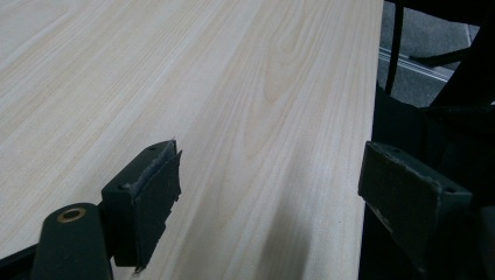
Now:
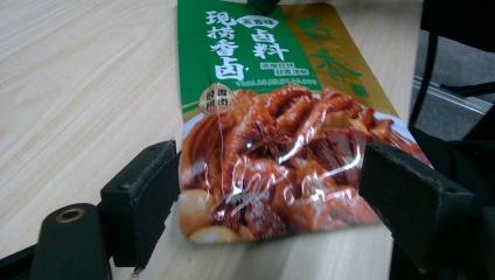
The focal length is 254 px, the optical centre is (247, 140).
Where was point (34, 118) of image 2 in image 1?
out of view
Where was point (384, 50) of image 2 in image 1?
[350, 13]
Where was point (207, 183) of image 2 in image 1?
hidden
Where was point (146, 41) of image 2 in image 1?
[81, 12]
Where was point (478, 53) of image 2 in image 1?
[442, 23]
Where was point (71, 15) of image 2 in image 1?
out of view
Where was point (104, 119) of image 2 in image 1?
[30, 104]
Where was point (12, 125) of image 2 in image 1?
out of view
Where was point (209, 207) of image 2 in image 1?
hidden
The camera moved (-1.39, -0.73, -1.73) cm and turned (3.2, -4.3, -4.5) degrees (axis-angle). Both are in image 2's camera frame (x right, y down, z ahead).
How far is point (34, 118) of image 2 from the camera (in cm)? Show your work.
Same point in image 1: out of view, so can't triangulate
Depth by eye ≈ 16.2 cm
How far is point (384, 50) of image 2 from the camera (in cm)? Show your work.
Same point in image 1: (350, 13)
Lens distortion: small
Without the rotation = (350, 13) rotated by (-3.2, 4.3, 4.5) degrees = (379, 35)
Parallax in y = 35 - 50 = -15 px
Pixels from centre = 35 - 140 = -105 px
Depth = (focal length * move down - pixels from centre * move ahead) / parallax = (254 * (-0.73) - (-105) * (-1.73)) / (-15) = (-185.42 - 181.65) / (-15) = -367.07 / (-15) = 24.5 cm
